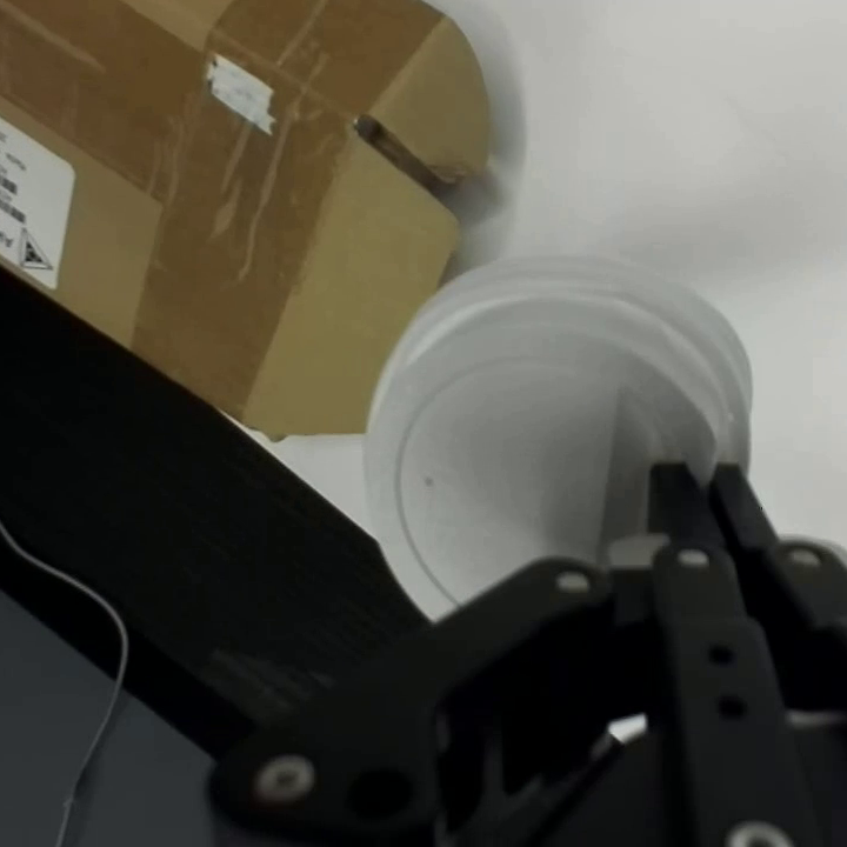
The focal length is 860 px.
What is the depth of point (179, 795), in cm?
134.6
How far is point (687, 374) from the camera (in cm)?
16.3
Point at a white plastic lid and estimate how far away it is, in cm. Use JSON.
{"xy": [564, 380], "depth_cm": 16.7}
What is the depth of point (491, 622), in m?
0.11
